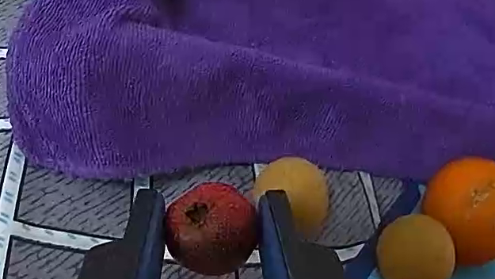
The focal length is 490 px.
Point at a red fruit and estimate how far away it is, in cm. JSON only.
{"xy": [211, 222], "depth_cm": 10.6}
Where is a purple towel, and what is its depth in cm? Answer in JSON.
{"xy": [400, 57], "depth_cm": 23.3}
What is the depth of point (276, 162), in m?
0.154
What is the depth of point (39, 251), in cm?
13.1
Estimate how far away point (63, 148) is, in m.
0.147
